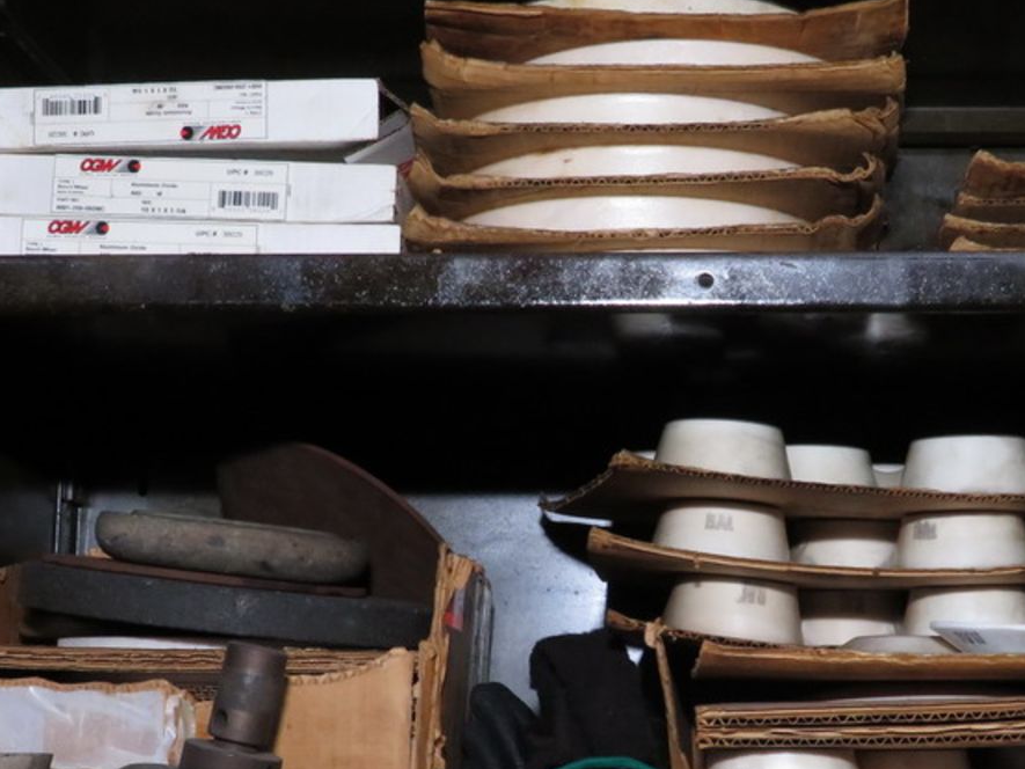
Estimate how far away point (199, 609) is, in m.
1.164
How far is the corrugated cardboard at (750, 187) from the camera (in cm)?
111.2
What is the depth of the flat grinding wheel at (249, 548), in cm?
118.2
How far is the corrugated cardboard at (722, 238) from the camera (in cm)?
110.2
